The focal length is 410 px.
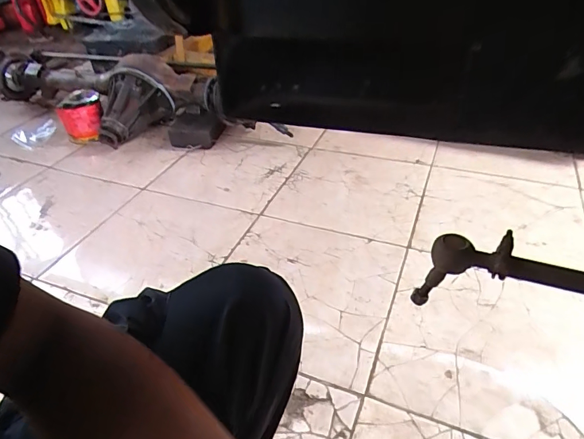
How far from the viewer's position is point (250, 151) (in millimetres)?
1354

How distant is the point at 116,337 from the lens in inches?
12.40

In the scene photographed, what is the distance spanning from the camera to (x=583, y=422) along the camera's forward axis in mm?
654

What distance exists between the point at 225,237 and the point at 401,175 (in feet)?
1.804

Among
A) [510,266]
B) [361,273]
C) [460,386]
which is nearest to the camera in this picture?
[510,266]

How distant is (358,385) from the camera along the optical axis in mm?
736

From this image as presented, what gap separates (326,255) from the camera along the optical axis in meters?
0.977

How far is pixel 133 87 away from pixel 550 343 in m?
1.325

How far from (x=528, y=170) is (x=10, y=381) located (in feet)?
4.332

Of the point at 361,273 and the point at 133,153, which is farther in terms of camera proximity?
the point at 133,153

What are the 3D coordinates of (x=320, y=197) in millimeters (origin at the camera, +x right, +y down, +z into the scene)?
(82, -61, 1168)

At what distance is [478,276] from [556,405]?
0.912ft

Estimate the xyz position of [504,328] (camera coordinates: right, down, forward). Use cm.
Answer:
(41.7, 21.3, 81.0)

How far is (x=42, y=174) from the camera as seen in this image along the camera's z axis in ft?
4.272

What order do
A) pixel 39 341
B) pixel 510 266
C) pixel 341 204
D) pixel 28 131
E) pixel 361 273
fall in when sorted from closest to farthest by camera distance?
pixel 39 341 → pixel 510 266 → pixel 361 273 → pixel 341 204 → pixel 28 131

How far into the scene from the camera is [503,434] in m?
0.656

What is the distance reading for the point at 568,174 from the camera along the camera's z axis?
118.1 centimetres

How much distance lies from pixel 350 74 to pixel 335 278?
1.890ft

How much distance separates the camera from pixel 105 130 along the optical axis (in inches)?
53.03

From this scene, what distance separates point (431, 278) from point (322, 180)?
79.3 centimetres

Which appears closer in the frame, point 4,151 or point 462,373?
point 462,373

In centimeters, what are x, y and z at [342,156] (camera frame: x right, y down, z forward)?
(16.1, -20.1, 132.3)

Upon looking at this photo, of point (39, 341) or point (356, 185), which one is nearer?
point (39, 341)
